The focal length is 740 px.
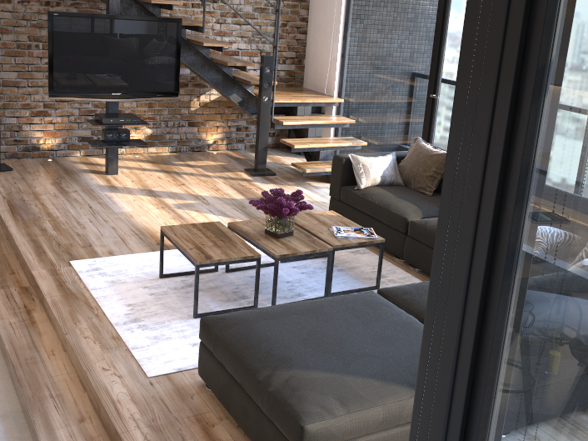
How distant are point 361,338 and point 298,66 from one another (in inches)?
231

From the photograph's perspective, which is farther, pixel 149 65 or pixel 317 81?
pixel 317 81

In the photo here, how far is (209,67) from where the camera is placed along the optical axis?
767cm

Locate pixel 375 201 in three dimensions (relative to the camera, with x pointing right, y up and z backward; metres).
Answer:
(0.62, 0.15, -5.65)

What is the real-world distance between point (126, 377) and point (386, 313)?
130cm

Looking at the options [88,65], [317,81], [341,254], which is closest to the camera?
[341,254]

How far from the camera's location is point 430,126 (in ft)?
22.8

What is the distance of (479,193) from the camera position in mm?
1271

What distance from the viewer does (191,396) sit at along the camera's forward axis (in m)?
3.48

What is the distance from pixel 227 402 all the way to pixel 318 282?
5.69 feet

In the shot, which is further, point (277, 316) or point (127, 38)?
point (127, 38)

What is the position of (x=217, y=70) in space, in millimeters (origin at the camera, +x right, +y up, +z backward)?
(-799, 1573, -7719)

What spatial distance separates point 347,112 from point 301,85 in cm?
92

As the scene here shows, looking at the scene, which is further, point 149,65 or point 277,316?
point 149,65

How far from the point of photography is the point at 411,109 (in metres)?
7.17

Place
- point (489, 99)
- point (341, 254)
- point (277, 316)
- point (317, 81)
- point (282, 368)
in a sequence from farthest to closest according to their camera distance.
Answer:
point (317, 81)
point (341, 254)
point (277, 316)
point (282, 368)
point (489, 99)

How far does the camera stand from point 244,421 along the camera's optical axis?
315 centimetres

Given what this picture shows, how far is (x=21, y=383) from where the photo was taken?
3.67m

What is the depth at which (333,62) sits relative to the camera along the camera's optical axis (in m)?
8.18

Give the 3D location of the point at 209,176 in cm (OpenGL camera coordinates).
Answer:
(-84, 44, -738)

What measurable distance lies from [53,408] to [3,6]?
4.82 metres

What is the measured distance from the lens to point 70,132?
25.1ft

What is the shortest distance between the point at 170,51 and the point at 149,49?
0.66 ft
